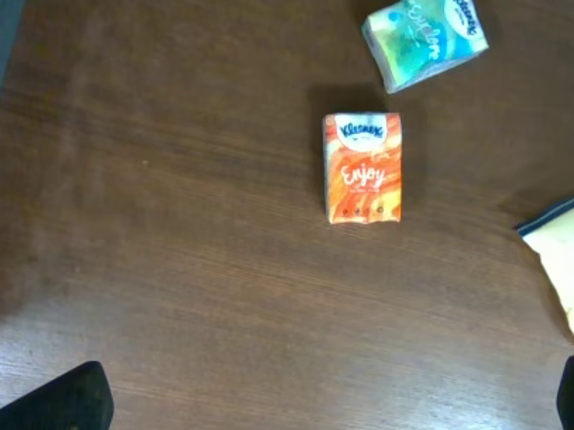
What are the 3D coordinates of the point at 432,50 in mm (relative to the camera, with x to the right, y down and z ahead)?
(98, -111, 301)

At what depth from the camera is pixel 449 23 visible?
29.9cm

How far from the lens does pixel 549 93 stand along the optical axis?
33.3 cm

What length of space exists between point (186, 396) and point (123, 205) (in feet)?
0.486

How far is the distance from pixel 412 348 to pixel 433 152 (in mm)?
152

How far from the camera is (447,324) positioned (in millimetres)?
344

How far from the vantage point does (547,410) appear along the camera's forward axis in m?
0.349

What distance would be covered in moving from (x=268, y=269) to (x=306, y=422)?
12.2 centimetres

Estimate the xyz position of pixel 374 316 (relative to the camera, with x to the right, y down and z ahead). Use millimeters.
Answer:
(67, 78, 344)

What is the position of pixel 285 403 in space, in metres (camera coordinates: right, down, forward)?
(0.000, 0.144, 0.348)

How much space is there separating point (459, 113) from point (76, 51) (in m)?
0.275

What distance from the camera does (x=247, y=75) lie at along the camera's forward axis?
33.3cm

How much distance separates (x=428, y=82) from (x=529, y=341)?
22.0cm

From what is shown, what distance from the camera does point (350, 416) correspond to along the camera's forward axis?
349 millimetres

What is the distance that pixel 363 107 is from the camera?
1.095 ft

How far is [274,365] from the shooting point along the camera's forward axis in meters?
0.346

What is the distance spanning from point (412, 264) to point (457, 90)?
0.443 feet

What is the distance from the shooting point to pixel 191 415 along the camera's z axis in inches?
13.71
